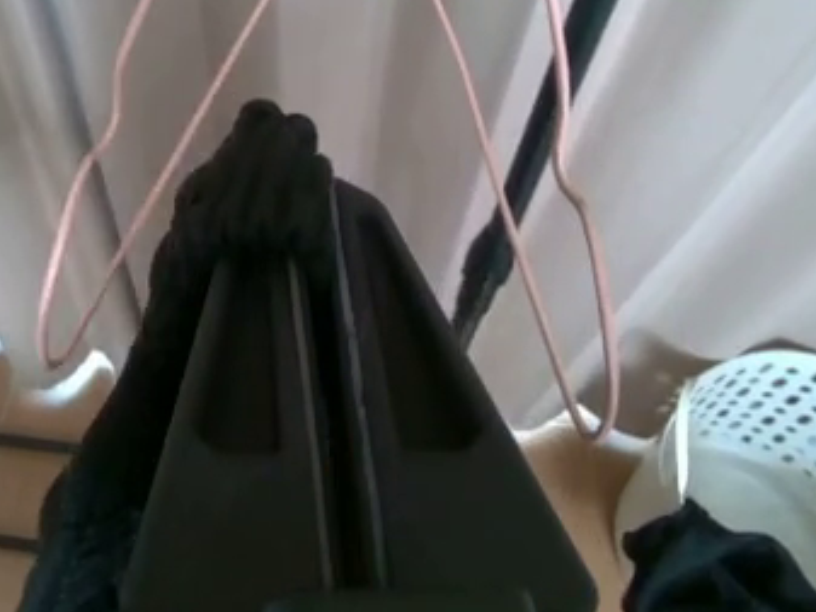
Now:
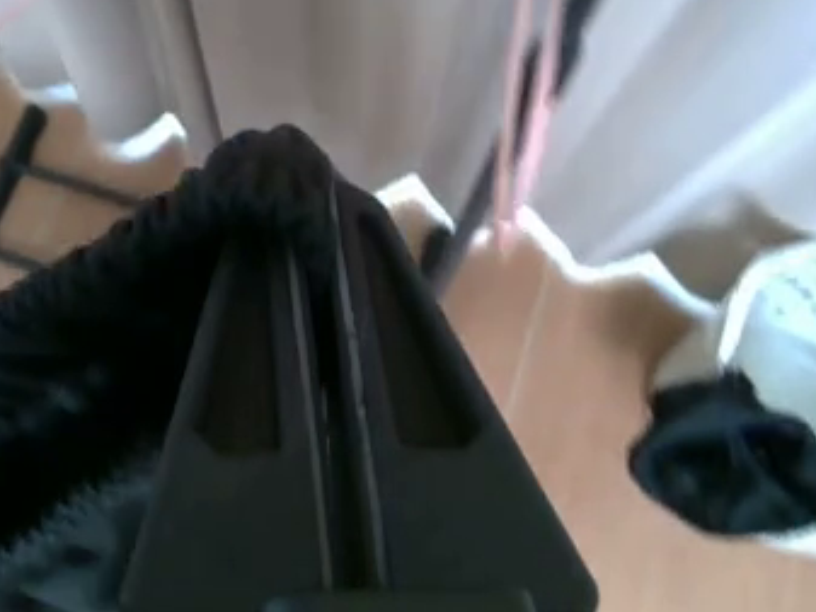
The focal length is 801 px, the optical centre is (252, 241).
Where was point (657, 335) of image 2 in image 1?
[605, 479]
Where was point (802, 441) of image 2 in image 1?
[775, 556]
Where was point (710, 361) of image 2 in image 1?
[668, 494]
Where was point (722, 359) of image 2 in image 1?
[679, 489]
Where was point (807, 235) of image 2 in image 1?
[713, 362]
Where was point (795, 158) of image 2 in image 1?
[683, 294]
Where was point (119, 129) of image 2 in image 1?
[45, 372]
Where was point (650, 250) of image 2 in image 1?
[575, 401]
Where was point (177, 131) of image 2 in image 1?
[105, 364]
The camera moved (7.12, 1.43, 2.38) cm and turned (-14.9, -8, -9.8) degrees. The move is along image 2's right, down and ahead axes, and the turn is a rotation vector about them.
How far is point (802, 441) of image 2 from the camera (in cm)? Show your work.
Same point in image 1: (775, 556)
Lens distortion: small
Without the rotation = (775, 556) rotated by (14.9, 8, 9.8) degrees = (850, 446)
Parallax in x = 850 - 802 = 48 px
Pixels from centre = 850 - 252 = 598 px
Depth = (focal length * move right - pixels from centre * move ahead) / parallax = (801 * 7.12 - 598 * 2.38) / 48 = (5703.12 - 1423.24) / 48 = 4279.88 / 48 = 89.2 cm
